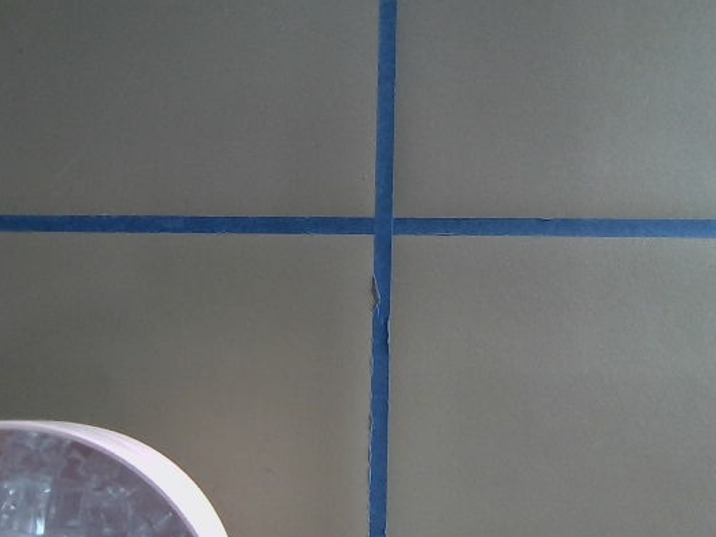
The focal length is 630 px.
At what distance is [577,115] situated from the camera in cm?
35.3

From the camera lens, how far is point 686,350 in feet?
1.127

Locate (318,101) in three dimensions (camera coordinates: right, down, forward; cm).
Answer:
(-2.3, -9.7, 36.5)

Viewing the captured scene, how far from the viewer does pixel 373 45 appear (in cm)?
36.3

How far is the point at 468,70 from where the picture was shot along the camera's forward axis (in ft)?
1.176

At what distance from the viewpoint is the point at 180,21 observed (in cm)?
37.3

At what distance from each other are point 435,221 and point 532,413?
120mm

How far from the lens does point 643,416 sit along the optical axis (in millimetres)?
344

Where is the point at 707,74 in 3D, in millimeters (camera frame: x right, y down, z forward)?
(195, -108, 347)

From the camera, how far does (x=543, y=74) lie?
35.5 cm

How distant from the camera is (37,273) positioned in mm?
375

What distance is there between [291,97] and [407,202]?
0.299ft

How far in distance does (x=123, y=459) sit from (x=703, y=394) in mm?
298

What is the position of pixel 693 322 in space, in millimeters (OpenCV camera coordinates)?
(185, 30, 344)

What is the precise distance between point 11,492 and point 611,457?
310 mm

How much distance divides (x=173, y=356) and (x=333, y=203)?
0.128 metres

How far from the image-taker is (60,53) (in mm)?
379

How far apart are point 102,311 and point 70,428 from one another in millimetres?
103
